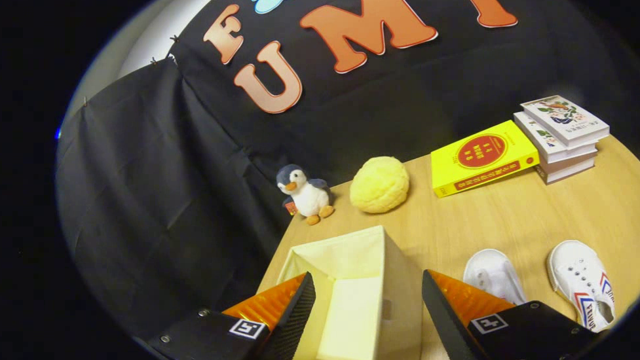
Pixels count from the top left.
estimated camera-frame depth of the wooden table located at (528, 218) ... 9 inches.
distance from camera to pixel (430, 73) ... 20 inches.
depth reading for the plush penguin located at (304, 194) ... 26 inches.
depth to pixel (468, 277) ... 9 inches.
